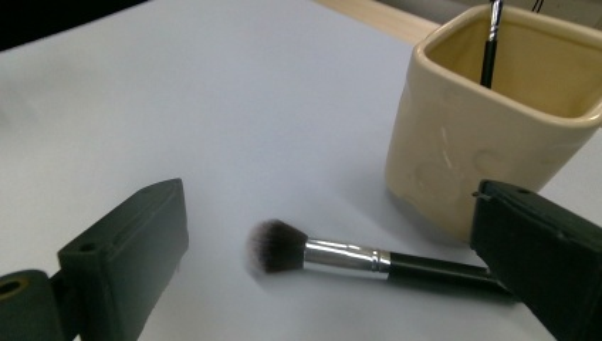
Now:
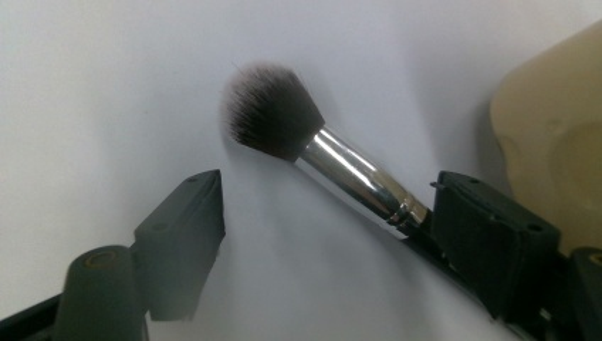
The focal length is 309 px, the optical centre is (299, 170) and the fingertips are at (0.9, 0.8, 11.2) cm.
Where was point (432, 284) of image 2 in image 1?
[425, 301]
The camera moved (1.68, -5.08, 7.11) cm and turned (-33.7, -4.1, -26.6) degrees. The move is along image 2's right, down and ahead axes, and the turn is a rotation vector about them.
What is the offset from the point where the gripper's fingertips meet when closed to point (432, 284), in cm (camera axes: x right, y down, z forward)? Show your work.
Match in image 1: (425, 301)
Lens distortion: small
With the camera's turn undone = (425, 301) rotated by (33.7, 4.1, 26.6) degrees = (409, 162)
Shift in y = 162 − 284 = -122 px
Pixels from centre = 162 − 170 = -8 px
Depth = (focal length × move down − pixels from centre × move ahead) / shift = (309 × (-5.08) − (-8) × 7.11) / (-122) = (-1569.72 − (-56.88)) / (-122) = -1512.84 / (-122) = 12.4 cm
Right of the camera = (x − centre x) × depth / focal length = (432 − 299) × 12.4 / 309 = 5.3 cm
Down from the camera = (y − centre y) × depth / focal length = (284 − 170) × 12.4 / 309 = 4.6 cm
From the fingertips = (right, down, depth) − fingertips = (5.3, 4.6, 12.4) − (0.9, 0.8, 11.2) = (4.4, 3.8, 1.2) cm
If I closed now, would that point be between the fingertips? no
